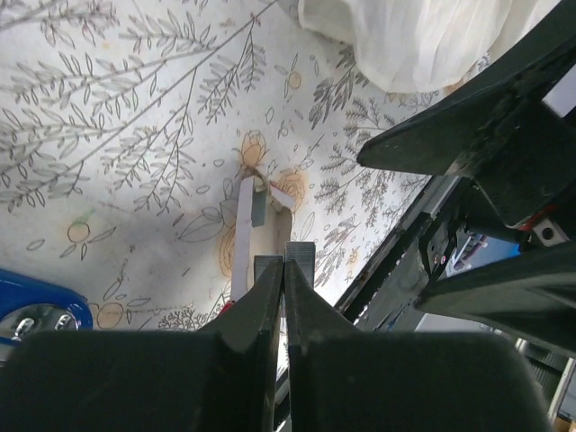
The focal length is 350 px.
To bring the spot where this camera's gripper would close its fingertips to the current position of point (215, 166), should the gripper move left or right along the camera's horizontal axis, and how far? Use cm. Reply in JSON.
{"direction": "left", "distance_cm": 3.3}

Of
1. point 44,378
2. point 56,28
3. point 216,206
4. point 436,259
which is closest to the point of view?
point 44,378

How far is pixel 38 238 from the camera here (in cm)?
12.9

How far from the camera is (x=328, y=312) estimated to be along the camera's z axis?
0.09 m

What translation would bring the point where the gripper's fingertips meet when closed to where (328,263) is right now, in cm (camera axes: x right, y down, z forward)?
(3.3, 1.3, 11.2)

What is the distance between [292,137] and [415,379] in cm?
18.4

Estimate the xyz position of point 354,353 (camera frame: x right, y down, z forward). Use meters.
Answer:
(0.006, 0.012, 0.033)

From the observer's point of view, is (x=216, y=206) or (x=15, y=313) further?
(x=216, y=206)

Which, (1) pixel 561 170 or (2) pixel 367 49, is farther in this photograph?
(2) pixel 367 49

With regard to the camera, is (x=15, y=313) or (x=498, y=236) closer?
(x=15, y=313)

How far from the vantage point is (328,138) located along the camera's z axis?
0.740 feet

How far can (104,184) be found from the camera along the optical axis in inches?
5.52

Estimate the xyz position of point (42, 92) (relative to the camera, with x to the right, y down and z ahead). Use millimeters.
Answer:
(-85, -44, 119)

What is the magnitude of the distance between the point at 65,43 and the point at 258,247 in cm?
12.6

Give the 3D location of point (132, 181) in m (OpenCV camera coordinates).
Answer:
(-0.067, -0.017, 0.148)

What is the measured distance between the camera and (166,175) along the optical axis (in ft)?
0.52

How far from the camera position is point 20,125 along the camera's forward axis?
4.61 inches

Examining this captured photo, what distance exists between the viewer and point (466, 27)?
0.28 m

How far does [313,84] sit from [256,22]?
0.162 feet

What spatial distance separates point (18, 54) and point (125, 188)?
0.06m

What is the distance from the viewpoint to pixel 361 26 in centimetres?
18.7

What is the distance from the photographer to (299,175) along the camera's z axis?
0.22 m

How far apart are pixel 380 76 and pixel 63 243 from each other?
0.21 meters

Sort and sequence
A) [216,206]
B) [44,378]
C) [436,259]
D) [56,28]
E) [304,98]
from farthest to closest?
[436,259] > [304,98] > [216,206] > [56,28] > [44,378]

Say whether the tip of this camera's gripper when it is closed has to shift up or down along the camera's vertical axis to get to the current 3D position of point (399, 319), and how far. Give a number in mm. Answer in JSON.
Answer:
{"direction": "down", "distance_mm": 86}

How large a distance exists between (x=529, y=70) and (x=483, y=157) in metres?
0.05

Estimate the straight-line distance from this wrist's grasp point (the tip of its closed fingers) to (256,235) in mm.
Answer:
50
